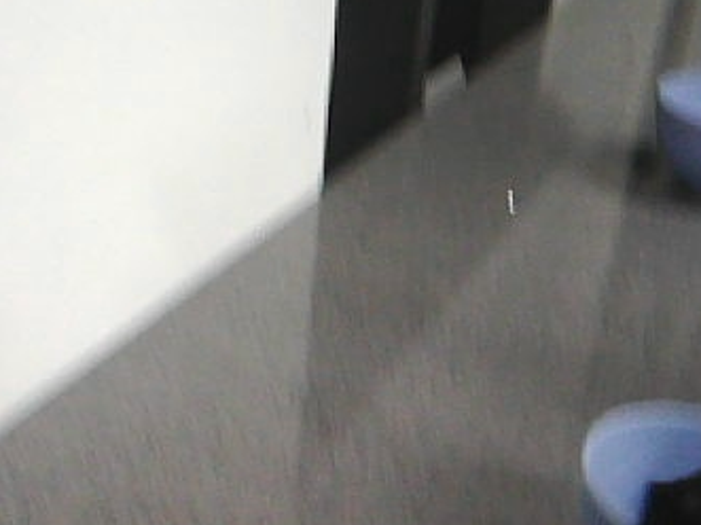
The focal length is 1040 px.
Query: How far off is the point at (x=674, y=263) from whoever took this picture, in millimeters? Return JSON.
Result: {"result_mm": 750}
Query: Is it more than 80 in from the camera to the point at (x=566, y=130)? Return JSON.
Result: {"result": false}
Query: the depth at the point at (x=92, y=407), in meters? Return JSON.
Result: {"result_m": 0.529}
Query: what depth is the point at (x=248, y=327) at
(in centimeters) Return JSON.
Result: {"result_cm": 61.3}
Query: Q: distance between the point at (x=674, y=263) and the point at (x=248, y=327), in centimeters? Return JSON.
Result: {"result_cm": 32.2}
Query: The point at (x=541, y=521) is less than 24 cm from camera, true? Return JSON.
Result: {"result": false}
